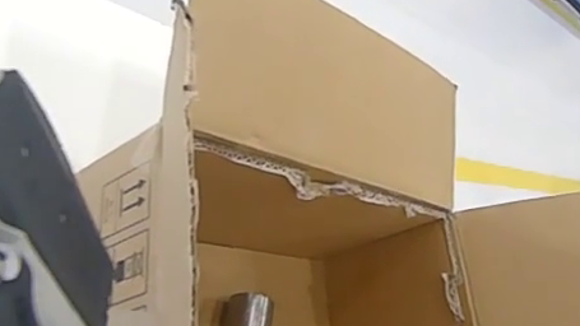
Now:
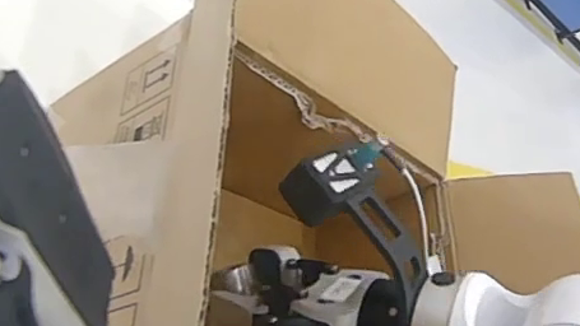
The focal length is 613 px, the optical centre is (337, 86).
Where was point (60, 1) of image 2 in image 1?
[58, 54]
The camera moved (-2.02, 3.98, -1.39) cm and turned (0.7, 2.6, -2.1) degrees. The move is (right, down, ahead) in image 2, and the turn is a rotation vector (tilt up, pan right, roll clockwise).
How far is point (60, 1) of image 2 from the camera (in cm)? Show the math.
In image 1: (58, 54)
Lens distortion: small
Corrected for the turn = (58, 54) rotated by (-0.7, -2.6, 2.1) degrees = (25, 50)
Parallax in y = 50 - 1 = 49 px
Pixels from centre = 50 - 86 = -36 px
Depth = (focal length * move down - pixels from centre * move ahead) / parallax = (613 * 3.98 - (-36) * (-1.39)) / 49 = (2439.74 - 50.04) / 49 = 2389.7 / 49 = 48.8 cm
